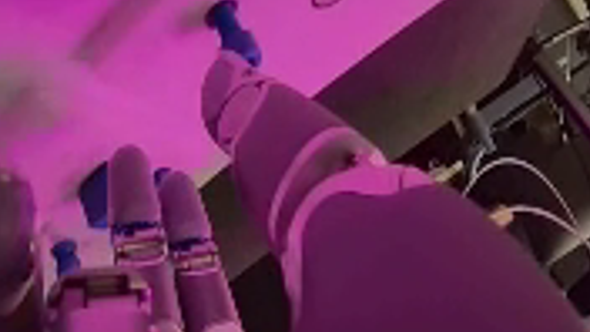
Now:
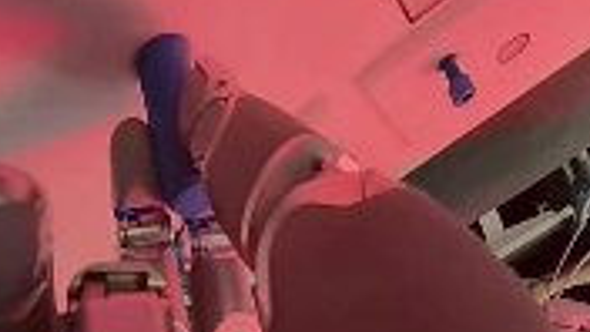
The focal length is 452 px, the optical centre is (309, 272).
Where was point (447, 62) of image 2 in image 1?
[218, 12]
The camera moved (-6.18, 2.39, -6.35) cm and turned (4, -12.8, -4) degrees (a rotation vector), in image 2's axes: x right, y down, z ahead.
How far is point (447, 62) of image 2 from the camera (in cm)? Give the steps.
Match in image 1: (218, 12)
Lens distortion: too large to triangulate
Depth by eye ≈ 21.1 cm
